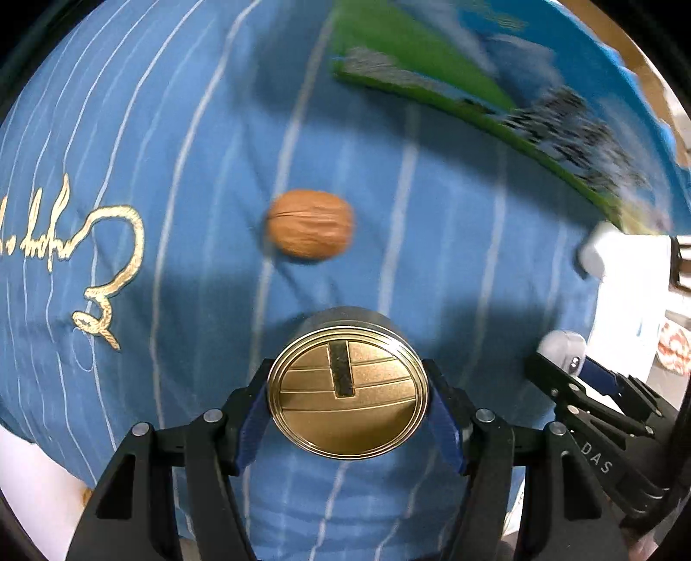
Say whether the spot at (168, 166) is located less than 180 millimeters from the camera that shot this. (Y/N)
Y

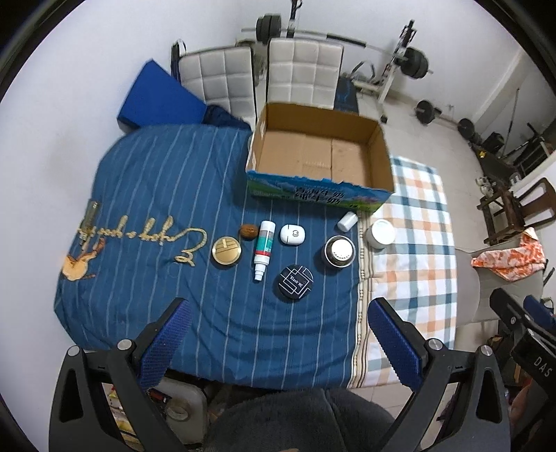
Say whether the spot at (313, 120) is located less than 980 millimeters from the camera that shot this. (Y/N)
Y

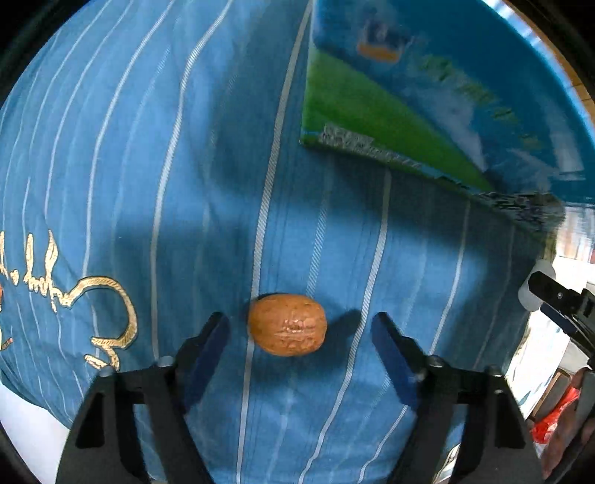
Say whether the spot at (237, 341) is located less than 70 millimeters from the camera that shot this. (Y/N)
N

